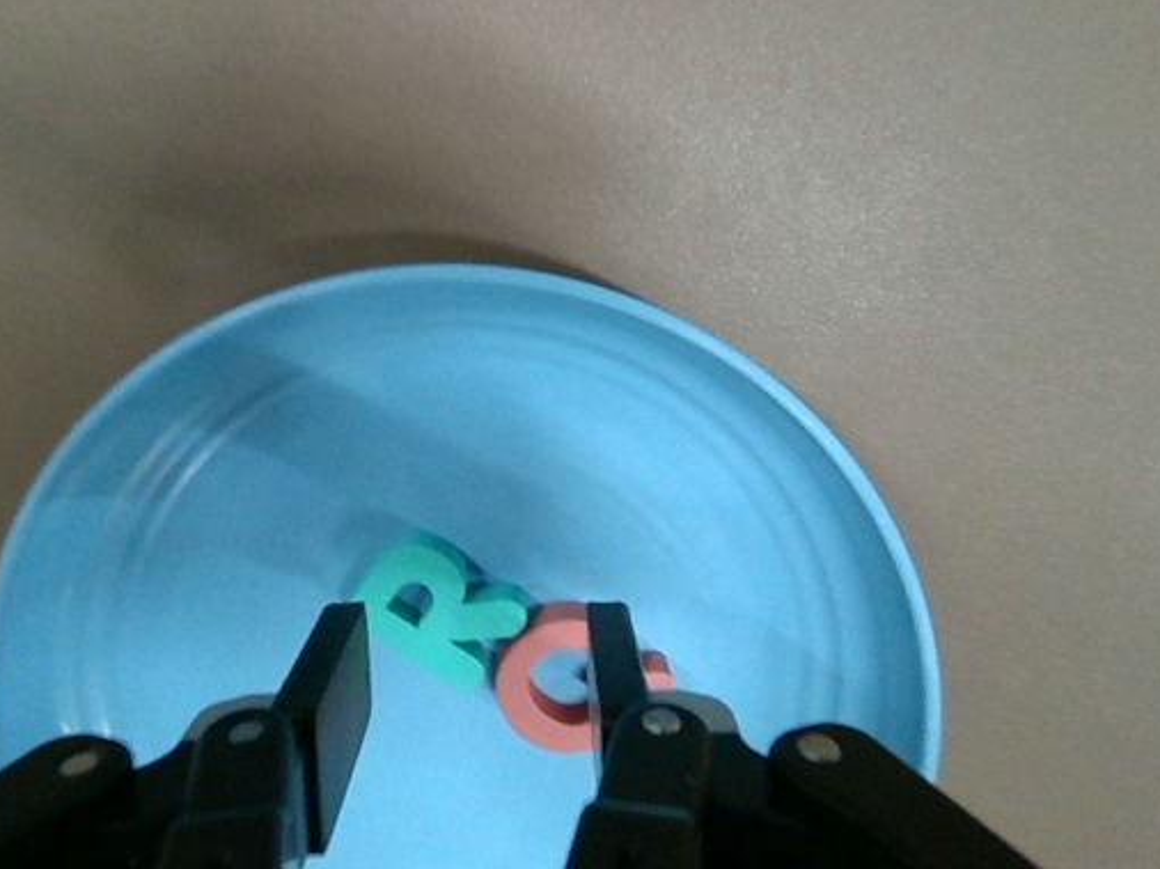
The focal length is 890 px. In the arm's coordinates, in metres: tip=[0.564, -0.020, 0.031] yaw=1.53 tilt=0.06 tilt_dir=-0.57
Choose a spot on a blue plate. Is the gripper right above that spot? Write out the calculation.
Blue plate: pixel (537, 420)
Spot straight below the gripper: (486, 578)
Gap right in the image ≈ 0.012 m
Gap up in the image ≈ 0.035 m
Image right, in the arm's axes = (cos(yaw), sin(yaw)) = (cos(1.53), sin(1.53)) = (0.041, 0.999)
Image up, in the arm's axes = (-sin(yaw), cos(yaw)) = (-0.999, 0.041)
Move = gap right * image right + gap up * image up = 0.012 * (0.041, 0.999) + 0.035 * (-0.999, 0.041) = (-0.034, 0.013) m
Goal = tip + move = (0.564, -0.020) + (-0.034, 0.013) = (0.530, -0.007) m
Length of the move = sqrt((-0.034)^2 + 0.013^2) = 0.036 m
Lined up (within 0.02 m)? 0.036 >= 0.02, so no
